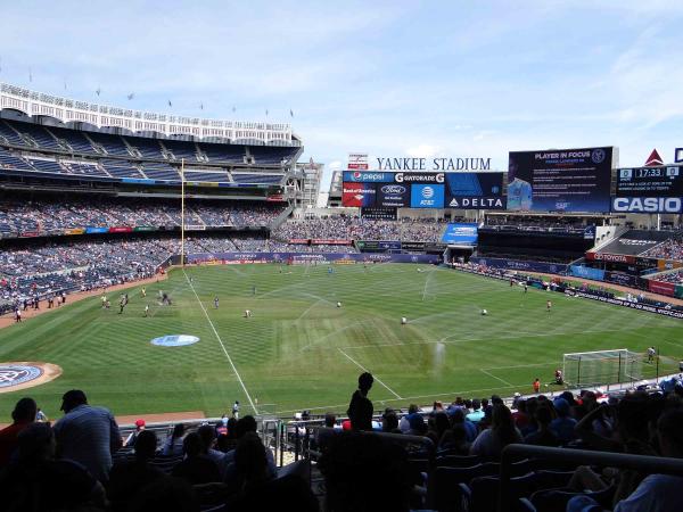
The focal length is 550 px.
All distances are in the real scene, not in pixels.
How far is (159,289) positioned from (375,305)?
2377 centimetres

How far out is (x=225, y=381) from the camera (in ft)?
95.4

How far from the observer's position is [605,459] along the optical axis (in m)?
3.41

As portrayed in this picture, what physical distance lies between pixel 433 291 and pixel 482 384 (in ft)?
107

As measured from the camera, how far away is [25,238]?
67375 millimetres

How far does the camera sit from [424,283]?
6881 cm

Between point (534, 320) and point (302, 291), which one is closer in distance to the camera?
point (534, 320)

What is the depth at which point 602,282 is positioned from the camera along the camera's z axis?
235 ft

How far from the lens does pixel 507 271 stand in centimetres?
7925

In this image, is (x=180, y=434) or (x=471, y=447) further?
(x=180, y=434)

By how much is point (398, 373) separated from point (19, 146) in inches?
2684

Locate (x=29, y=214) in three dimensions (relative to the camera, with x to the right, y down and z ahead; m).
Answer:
(-39.42, -5.24, 69.56)

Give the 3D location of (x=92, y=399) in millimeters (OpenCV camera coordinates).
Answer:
(-11488, 6651, 25469)

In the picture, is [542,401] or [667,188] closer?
[542,401]

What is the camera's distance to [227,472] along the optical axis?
6.38 meters

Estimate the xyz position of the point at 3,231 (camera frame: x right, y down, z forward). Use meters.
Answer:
(-37.13, -2.69, 60.66)

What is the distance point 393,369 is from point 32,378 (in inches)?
765

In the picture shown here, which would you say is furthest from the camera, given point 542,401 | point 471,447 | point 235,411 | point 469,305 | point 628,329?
point 469,305

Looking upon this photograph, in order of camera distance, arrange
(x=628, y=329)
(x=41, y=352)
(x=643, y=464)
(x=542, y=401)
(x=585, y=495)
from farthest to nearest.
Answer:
(x=628, y=329) → (x=41, y=352) → (x=542, y=401) → (x=585, y=495) → (x=643, y=464)

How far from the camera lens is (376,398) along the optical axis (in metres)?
26.9

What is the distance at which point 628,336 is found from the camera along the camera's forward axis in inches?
1628

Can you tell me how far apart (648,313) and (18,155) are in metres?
77.7

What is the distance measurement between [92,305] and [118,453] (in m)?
42.2
